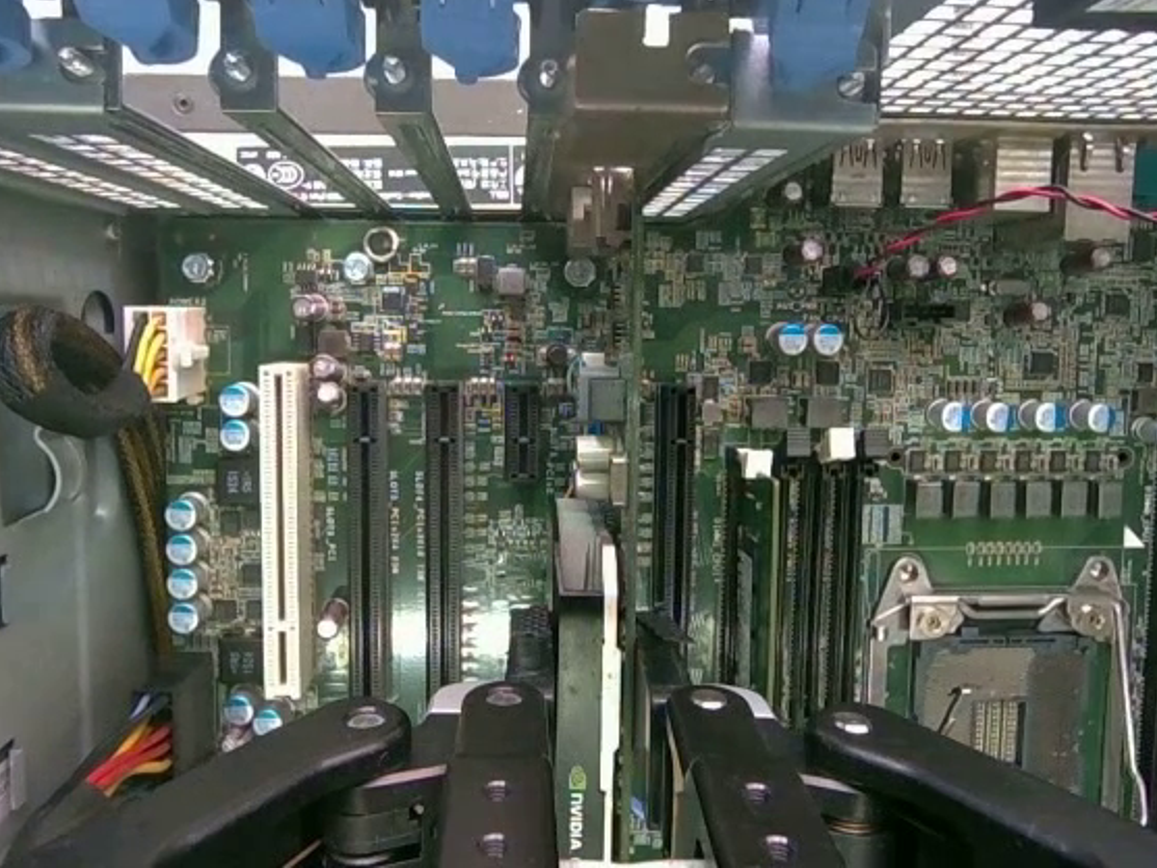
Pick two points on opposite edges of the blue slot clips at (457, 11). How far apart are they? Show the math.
True size ≈ 1.1 cm
Edges: (421, 13), (514, 10)
Apparent size = √((514 - 421)² + (13 - 10)²) = 93 px
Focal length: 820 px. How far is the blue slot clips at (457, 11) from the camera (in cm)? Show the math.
Depth = focal length × true size / apparent size = 820 × 1.1 / 93 = 9.7 cm
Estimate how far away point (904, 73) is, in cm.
14.8
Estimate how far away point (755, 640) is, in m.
0.226
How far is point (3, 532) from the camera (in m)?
0.162
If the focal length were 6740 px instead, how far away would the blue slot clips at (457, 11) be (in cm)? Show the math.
Depth = focal length × true size / apparent size = 6740 × 1.1 / 93 = 79.7 cm
